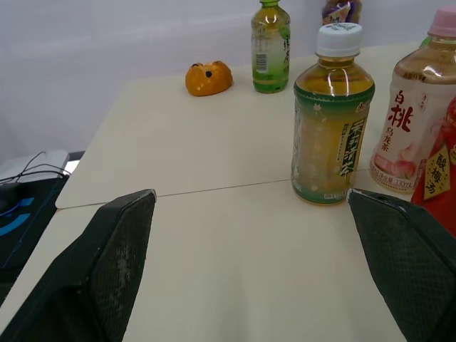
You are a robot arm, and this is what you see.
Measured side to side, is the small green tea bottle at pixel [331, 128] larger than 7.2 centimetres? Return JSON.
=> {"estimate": false}
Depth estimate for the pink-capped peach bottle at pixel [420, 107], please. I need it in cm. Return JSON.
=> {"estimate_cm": 22.1}
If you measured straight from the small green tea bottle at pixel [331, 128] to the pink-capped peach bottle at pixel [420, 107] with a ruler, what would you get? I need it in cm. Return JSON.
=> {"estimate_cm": 7.6}
